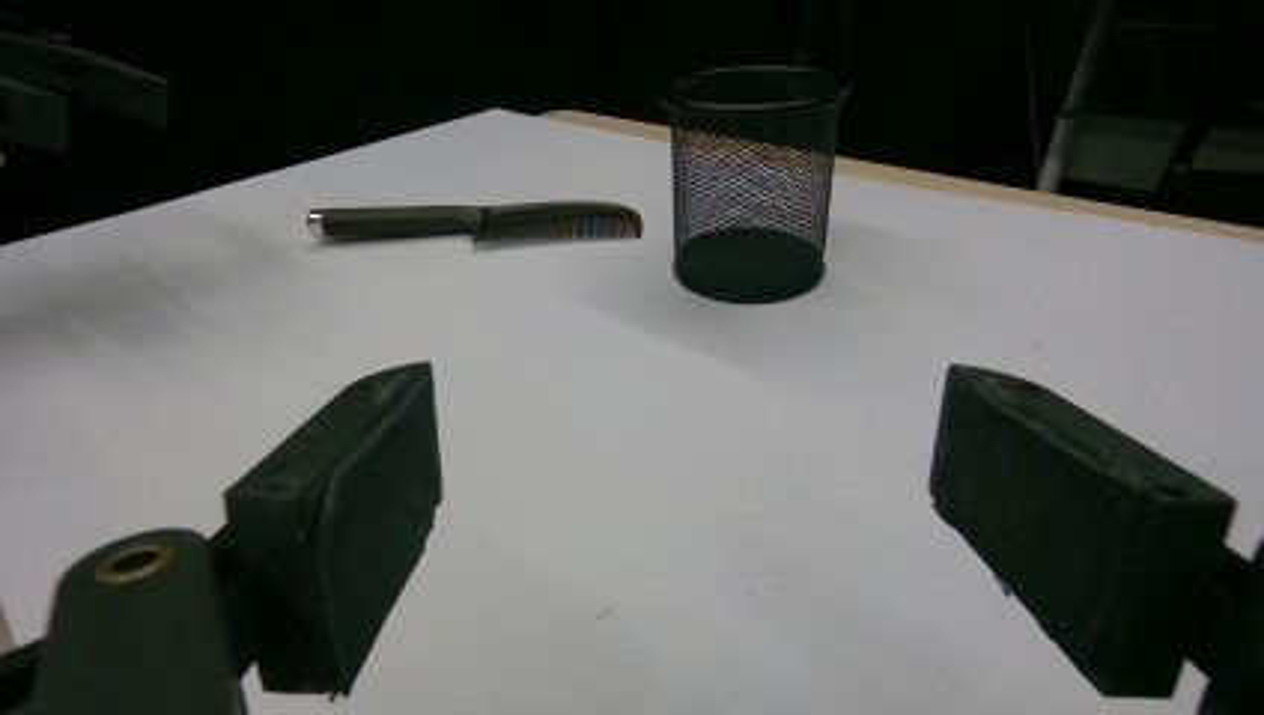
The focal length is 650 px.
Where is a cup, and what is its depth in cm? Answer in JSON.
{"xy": [752, 111], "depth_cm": 27.1}
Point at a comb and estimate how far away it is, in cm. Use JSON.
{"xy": [564, 218], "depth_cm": 42.1}
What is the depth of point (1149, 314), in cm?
30.1
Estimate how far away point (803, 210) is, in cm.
30.9
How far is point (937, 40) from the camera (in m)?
1.599
